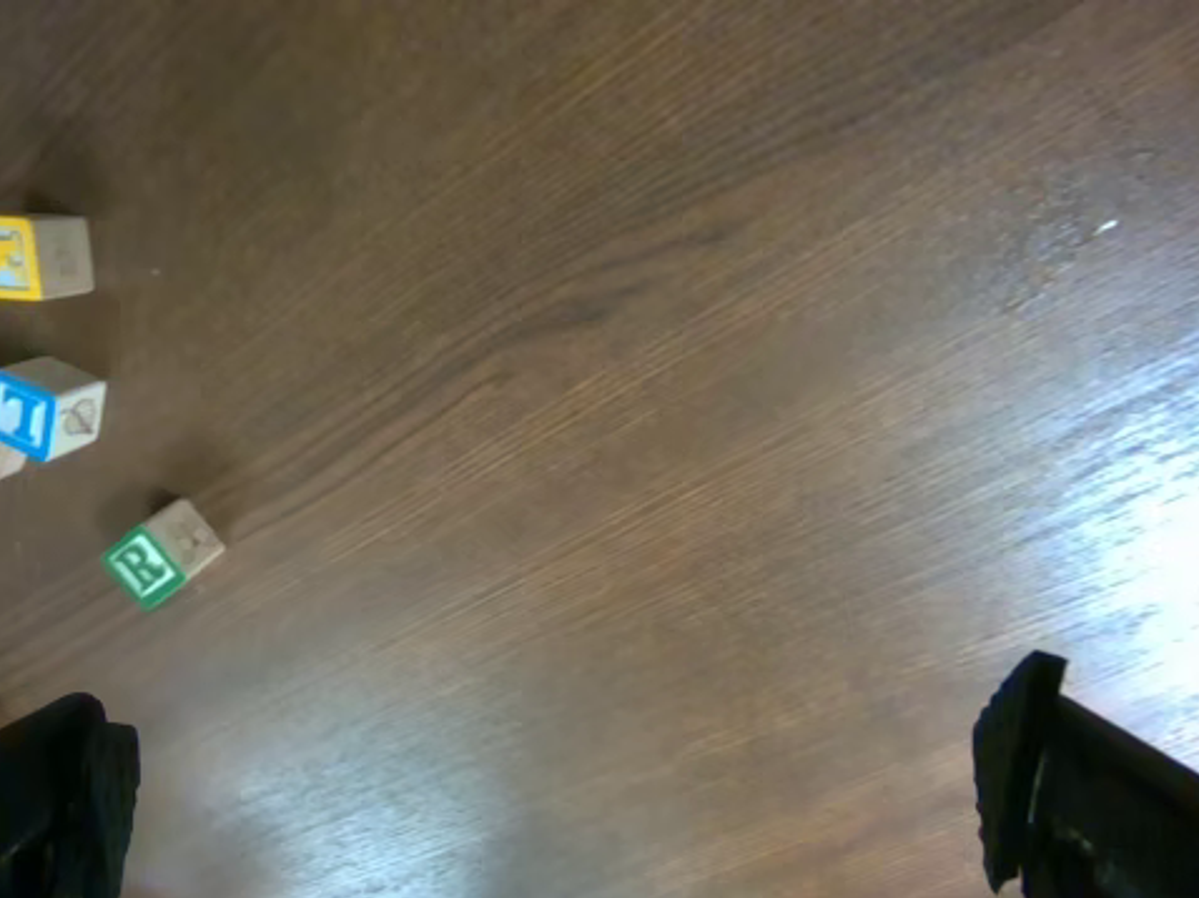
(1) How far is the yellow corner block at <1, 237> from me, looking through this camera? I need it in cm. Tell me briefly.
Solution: Estimated at 30.3 centimeters.
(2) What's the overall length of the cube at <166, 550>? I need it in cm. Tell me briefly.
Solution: It measures roughly 4.1 centimeters.
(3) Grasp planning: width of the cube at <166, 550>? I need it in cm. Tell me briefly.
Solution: Around 2.9 centimeters across.
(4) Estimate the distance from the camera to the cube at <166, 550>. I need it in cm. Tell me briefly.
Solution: It's roughly 33.7 centimeters from the lens.
